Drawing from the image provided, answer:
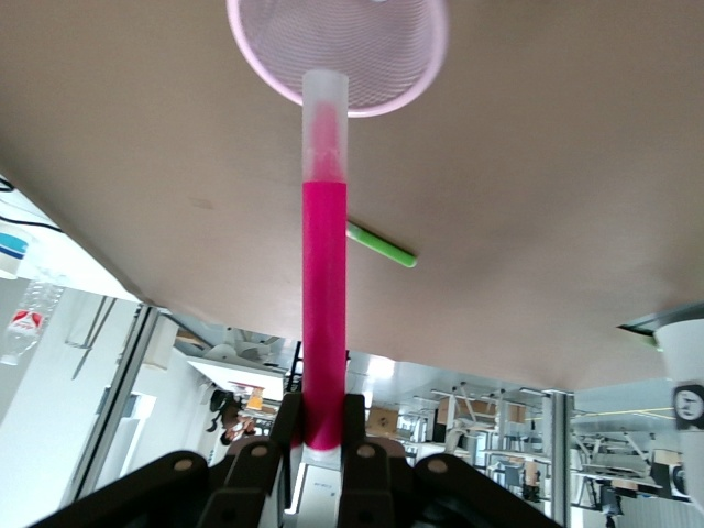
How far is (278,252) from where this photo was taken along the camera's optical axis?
636 millimetres

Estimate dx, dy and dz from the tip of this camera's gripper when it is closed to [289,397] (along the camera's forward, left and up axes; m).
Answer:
(-0.012, 0.012, 0.012)

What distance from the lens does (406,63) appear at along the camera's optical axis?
0.190 m

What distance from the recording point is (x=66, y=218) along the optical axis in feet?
2.194

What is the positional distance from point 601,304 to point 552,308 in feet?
0.219

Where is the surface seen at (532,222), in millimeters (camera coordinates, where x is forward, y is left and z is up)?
(443, -186, 45)

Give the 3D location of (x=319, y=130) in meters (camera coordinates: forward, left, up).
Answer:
(0.132, 0.011, 0.042)

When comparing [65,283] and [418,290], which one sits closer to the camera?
[418,290]

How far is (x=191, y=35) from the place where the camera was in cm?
30.5

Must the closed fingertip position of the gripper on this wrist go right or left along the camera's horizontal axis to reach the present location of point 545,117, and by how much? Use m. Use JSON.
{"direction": "right", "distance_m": 0.151}

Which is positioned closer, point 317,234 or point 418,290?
point 317,234

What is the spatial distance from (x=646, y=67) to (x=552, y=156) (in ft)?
0.310

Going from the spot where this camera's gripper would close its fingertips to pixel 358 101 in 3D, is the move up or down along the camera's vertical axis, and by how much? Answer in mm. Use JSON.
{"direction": "up", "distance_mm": 141}

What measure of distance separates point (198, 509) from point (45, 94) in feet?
1.457

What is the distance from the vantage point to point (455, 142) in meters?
0.355

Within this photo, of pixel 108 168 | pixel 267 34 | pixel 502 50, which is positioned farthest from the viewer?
pixel 108 168

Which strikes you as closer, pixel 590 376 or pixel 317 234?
pixel 317 234

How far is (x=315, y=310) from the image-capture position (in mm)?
139

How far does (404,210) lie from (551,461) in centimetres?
104.1

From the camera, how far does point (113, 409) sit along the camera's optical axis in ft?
3.518

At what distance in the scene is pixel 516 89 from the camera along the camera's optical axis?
0.295 m

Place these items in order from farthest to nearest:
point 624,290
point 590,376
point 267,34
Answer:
point 590,376, point 624,290, point 267,34

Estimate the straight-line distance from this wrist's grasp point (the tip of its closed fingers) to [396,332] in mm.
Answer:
765

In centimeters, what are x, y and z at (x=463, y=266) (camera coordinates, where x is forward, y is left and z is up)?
(56.6, -14.4, -0.1)

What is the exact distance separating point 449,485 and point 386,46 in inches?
7.12

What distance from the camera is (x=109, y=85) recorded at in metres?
0.368
